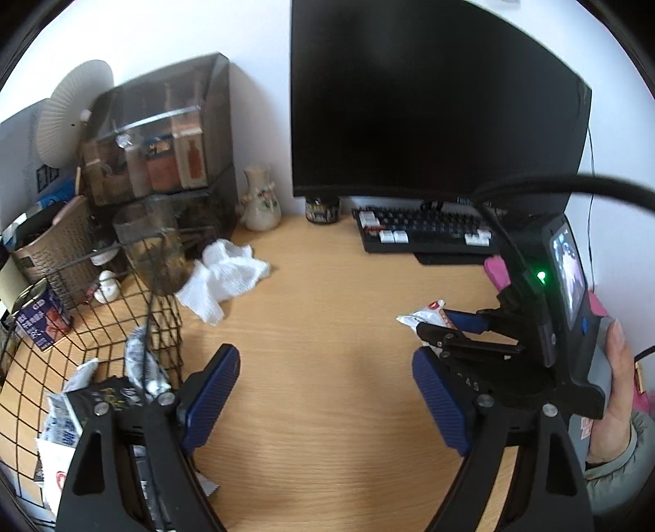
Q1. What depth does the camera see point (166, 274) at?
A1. 28.7 centimetres.

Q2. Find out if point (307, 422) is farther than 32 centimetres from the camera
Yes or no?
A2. No.

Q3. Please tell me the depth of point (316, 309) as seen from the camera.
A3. 29.8 centimetres.

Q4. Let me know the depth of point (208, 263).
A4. 32.9 centimetres.

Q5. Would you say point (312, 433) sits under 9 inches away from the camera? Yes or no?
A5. Yes.

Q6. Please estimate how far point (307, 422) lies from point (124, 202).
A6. 39.5 centimetres.

